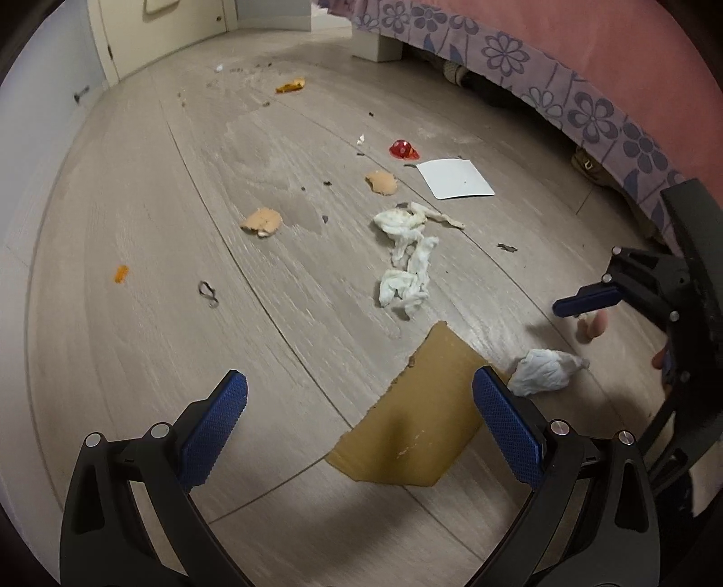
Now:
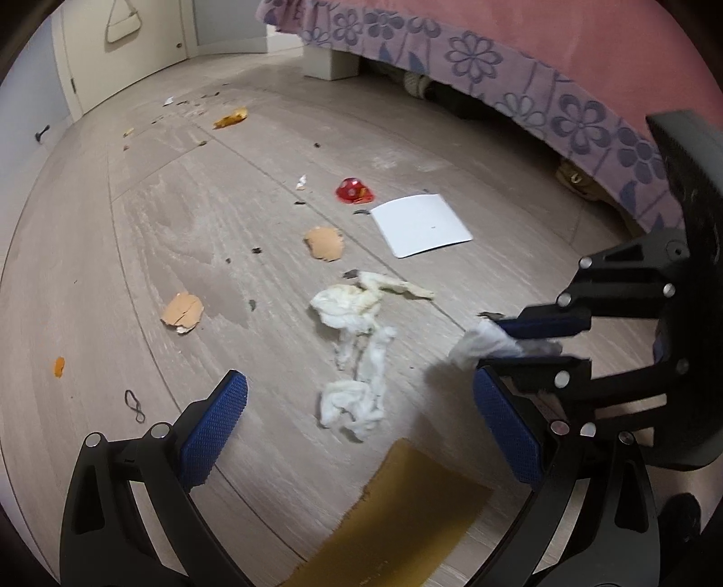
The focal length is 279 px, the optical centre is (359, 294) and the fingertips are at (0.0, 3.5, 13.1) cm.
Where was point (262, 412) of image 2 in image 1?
[332, 295]
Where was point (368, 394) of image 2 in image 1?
[416, 282]
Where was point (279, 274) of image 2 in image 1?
[346, 200]
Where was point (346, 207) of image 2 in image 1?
[398, 160]
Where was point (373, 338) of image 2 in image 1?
[420, 244]
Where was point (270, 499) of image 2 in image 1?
[329, 365]
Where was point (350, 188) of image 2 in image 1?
[401, 147]
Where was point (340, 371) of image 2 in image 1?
[394, 267]
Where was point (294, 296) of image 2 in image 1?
[359, 215]
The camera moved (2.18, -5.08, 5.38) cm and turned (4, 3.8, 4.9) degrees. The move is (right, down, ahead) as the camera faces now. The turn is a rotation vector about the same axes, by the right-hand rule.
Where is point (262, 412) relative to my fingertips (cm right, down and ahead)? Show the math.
Match in image 1: (332, 295)
Lens distortion: too large to triangulate
Estimated depth ≈ 13.9 cm
Right of the camera ≈ -5.4 cm
Down from the camera ≈ 6.6 cm
From the fingertips = (right, down, depth) - fingertips = (-5.4, 6.6, 13.9) - (0.0, 3.5, 13.1) = (-5.4, 3.1, 0.8) cm
Would the fingertips close on that exact spot? no
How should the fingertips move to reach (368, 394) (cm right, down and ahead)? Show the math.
Match in image 1: (416, 282)
Lens distortion: small
Corrected for the turn = (416, 282) rotated by (-4, -3.8, -4.9) degrees = (397, 298)
Shift in y = 298 - 394 = -96 px
Pixels from centre = 298 - 294 = 4 px
Depth = (focal length * move down - pixels from centre * move ahead) / shift = (279 * (-5.08) - 4 * 5.38) / (-96) = (-1417.32 - 21.52) / (-96) = -1438.84 / (-96) = 15.0 cm
Right of the camera ≈ 0.5 cm
Down from the camera ≈ 5.7 cm
From the fingertips = (right, down, depth) - fingertips = (0.5, 5.7, 15.0) - (0.0, 3.5, 13.1) = (0.5, 2.2, 1.9) cm
Would the fingertips close on that exact spot? no
